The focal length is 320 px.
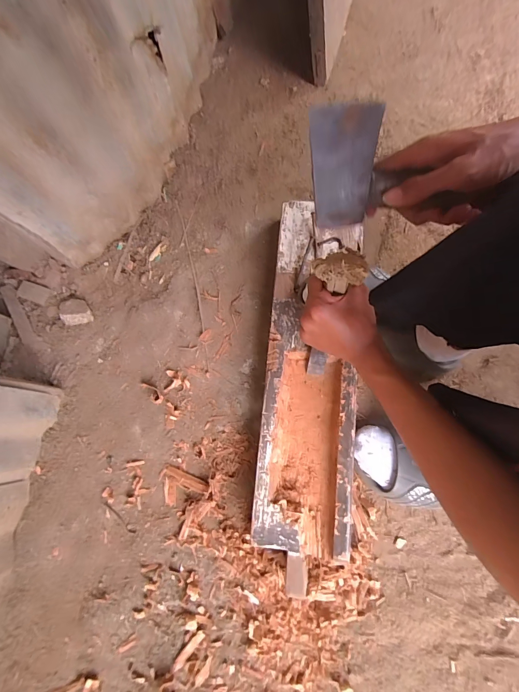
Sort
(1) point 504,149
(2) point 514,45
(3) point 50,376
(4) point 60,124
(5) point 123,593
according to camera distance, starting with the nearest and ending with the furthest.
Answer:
(1) point 504,149
(4) point 60,124
(5) point 123,593
(3) point 50,376
(2) point 514,45

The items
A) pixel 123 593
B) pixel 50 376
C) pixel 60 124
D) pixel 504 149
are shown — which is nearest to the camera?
pixel 504 149

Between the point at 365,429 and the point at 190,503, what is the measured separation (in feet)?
0.959

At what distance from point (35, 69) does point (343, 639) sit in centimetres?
81.9

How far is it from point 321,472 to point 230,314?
0.294 m

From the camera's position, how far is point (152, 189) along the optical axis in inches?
24.73

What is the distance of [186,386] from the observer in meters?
0.540

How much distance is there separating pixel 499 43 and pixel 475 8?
0.342ft

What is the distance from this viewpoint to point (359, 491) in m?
0.498

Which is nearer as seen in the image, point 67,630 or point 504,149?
point 504,149

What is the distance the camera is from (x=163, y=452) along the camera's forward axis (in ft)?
1.703

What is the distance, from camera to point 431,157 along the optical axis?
30.3 centimetres

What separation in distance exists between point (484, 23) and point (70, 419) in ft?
3.741

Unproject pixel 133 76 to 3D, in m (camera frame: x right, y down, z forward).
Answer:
(-0.188, -0.401, 0.482)

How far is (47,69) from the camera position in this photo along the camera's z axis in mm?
374

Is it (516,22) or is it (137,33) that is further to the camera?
(516,22)

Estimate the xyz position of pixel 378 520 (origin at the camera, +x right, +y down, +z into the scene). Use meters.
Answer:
(0.179, 0.264, 0.488)

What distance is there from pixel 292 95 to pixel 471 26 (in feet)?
1.368

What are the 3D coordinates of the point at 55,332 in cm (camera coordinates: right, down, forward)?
(-36.4, -2.4, 57.6)

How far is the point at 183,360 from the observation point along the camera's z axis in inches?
21.68

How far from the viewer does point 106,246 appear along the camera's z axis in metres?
0.617

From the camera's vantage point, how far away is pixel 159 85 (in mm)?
535
